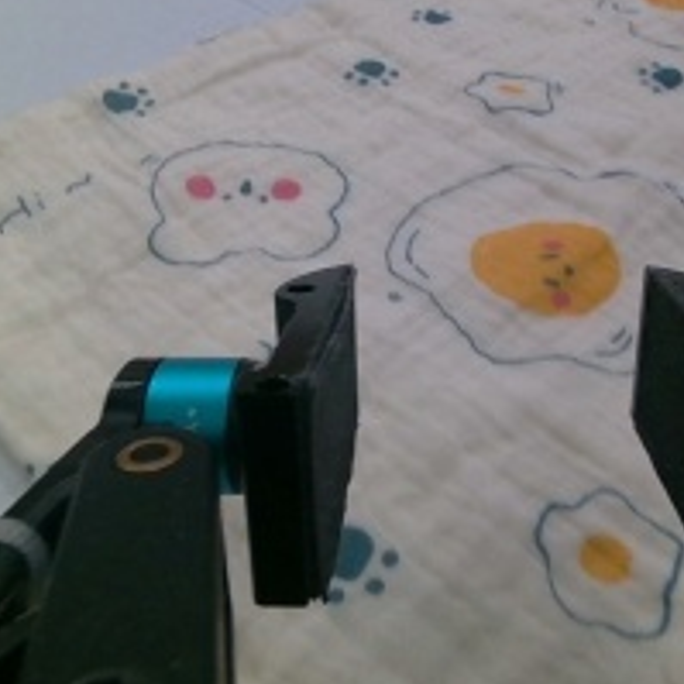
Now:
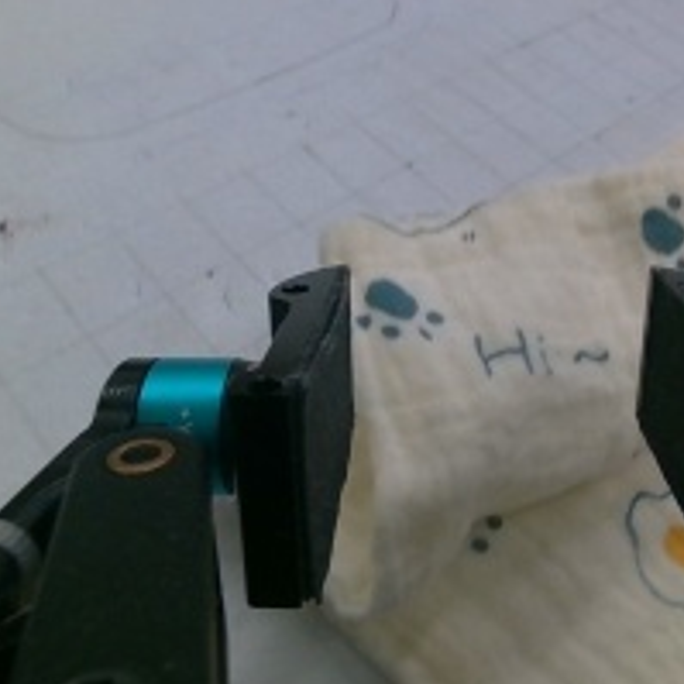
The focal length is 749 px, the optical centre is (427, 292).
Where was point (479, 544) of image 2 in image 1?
[376, 583]
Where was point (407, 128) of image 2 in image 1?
[295, 159]
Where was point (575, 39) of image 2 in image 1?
[472, 47]
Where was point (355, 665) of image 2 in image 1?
out of view
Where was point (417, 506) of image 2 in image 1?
hidden
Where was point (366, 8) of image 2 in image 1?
[254, 47]
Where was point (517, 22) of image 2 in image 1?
[411, 39]
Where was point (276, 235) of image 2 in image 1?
[156, 285]
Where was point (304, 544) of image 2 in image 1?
on the gripper
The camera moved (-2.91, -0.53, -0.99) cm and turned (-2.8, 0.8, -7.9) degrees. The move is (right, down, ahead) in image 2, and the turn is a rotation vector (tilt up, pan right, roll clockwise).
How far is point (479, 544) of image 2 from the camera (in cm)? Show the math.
In image 1: (376, 583)
Lens distortion: small
Corrected for the turn = (376, 583) rotated by (2.8, -0.8, 7.9) degrees = (330, 532)
Disparity in x = 330 - 479 = -149 px
Pixels from centre = 330 - 427 = -97 px
Depth = (focal length · move right - pixels from centre · move ahead) / disparity = (749 · (-2.91) - (-97) · (-0.99)) / (-149) = (-2179.59 - 96.03) / (-149) = -2275.62 / (-149) = 15.3 cm
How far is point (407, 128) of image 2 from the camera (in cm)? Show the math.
In image 1: (295, 159)
Lens distortion: small
Corrected for the turn = (295, 159) rotated by (2.8, -0.8, 7.9) degrees = (305, 103)
Disparity in x = 305 - 407 = -102 px
Pixels from centre = 305 - 427 = -122 px
Depth = (focal length · move right - pixels from centre · move ahead) / disparity = (749 · (-2.91) - (-122) · (-0.99)) / (-102) = (-2179.59 - 120.78) / (-102) = -2300.37 / (-102) = 22.6 cm
